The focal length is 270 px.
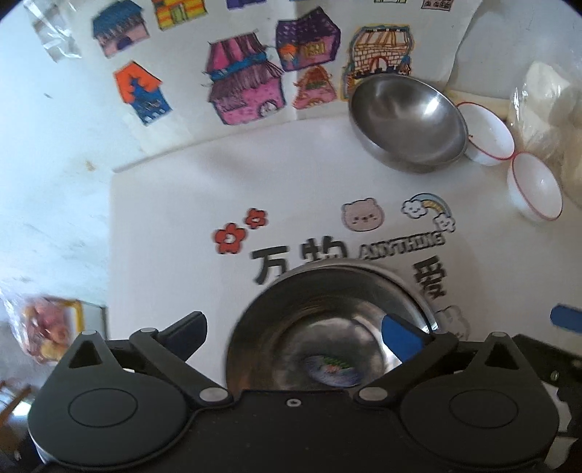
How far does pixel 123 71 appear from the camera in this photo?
0.580 ft

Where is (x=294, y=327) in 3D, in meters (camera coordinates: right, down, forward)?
(0.000, 0.063, 0.214)

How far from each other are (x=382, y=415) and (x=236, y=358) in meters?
0.160

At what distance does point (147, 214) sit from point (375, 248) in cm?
24.4

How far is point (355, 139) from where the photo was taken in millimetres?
286

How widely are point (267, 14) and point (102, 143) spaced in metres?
0.233

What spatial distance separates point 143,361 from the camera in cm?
7.5

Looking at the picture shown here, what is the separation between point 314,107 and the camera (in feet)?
0.949

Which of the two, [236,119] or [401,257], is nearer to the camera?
[401,257]

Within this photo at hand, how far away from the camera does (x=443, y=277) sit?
232 mm

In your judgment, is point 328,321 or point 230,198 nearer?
point 328,321

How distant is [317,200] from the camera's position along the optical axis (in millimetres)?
265

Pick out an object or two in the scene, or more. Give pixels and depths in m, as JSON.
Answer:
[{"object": "deeper steel bowl", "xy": [407, 120], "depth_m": 0.252}, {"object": "white table", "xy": [182, 226], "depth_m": 0.267}, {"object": "shallow steel bowl", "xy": [320, 328], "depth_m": 0.215}]

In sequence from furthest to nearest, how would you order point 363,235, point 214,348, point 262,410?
1. point 363,235
2. point 214,348
3. point 262,410

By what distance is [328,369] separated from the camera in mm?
206

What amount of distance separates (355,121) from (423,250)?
0.450 feet

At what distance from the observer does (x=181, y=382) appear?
0.063 meters

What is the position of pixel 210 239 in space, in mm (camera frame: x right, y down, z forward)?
(-83, -9, 260)
